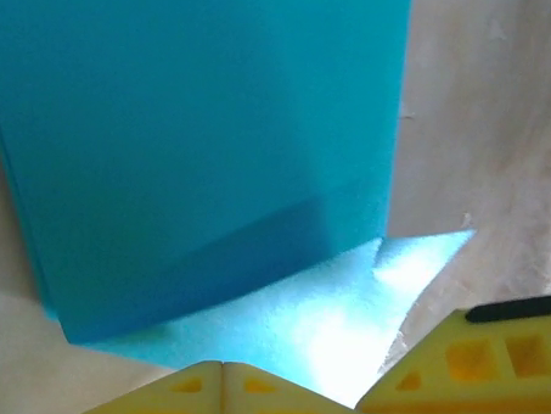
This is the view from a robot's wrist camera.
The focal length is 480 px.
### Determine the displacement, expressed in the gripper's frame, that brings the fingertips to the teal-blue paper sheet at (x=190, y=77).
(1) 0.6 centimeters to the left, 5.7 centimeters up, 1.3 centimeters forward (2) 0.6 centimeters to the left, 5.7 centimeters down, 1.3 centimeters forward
1

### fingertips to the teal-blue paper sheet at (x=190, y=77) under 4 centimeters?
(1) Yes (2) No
2

